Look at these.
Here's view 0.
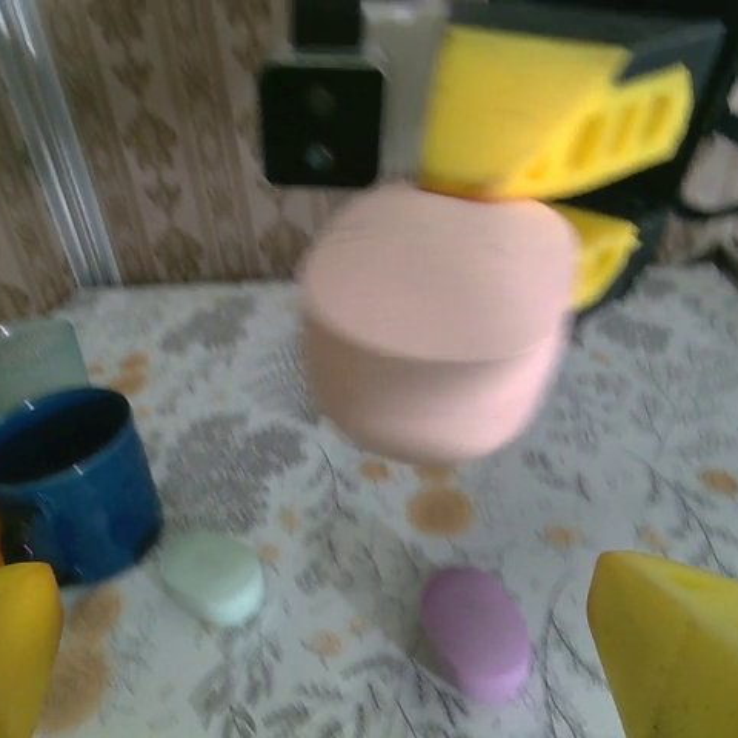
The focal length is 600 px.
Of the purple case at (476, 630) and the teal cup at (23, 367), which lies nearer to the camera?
Looks like the purple case.
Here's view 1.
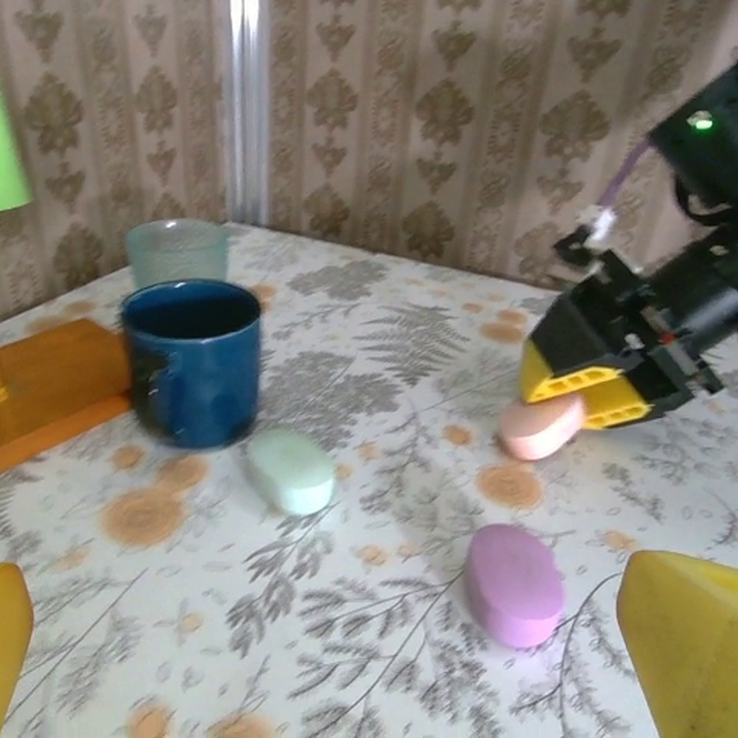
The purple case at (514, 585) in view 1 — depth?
Its depth is about 275mm.
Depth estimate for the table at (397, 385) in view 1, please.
The depth is 469mm.
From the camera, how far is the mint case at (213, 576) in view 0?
Maybe 305mm.
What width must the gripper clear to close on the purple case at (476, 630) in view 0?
It's about 42mm across.
